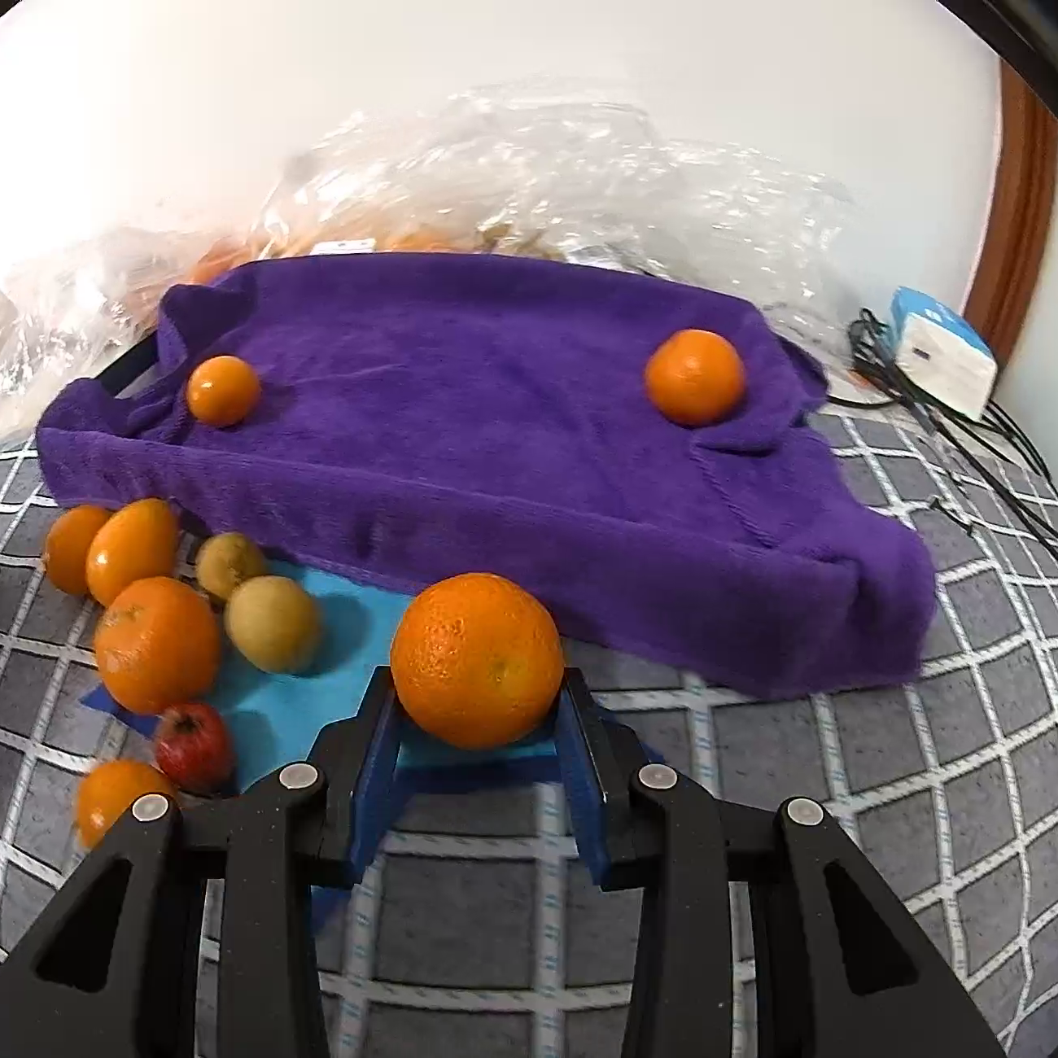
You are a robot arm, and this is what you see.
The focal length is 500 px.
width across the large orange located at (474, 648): 37 mm
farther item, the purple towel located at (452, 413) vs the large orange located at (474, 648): The purple towel
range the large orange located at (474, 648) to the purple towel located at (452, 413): 132 mm
